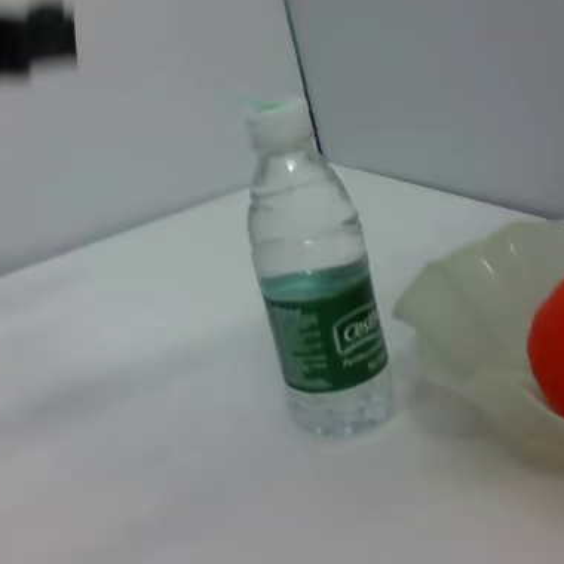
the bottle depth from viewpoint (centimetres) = 45.2
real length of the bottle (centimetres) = 18.2
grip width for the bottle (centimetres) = 5.7
